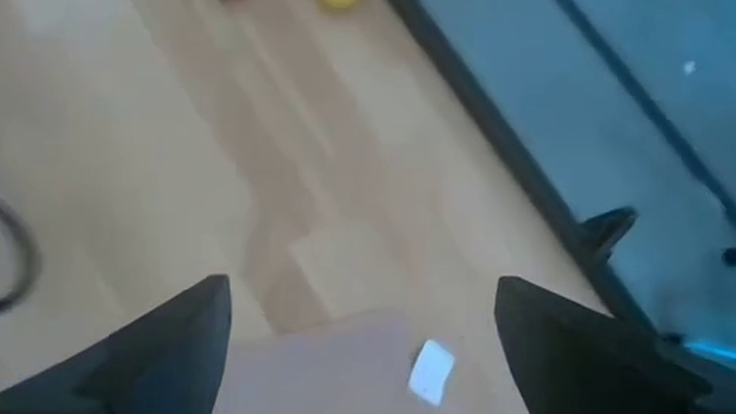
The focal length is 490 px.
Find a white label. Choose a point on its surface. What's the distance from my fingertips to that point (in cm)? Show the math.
Where the fingertips would meet: at (374, 305), depth: about 10.9 cm
White label: at (432, 370), depth: about 42.5 cm
Forward = object depth - fingertip depth = 42.5 - 10.9 = 31.6 cm
Right of the fingertips: about 8.1 cm
Down from the fingertips: about 11.0 cm
Total distance = sqrt(forward^2 + right^2 + down^2) = sqrt(31.6^2 + 8.1^2 + 11.0^2) = 34.4 cm
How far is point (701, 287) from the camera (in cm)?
153.2
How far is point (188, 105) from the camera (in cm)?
45.7
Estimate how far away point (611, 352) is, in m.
0.070
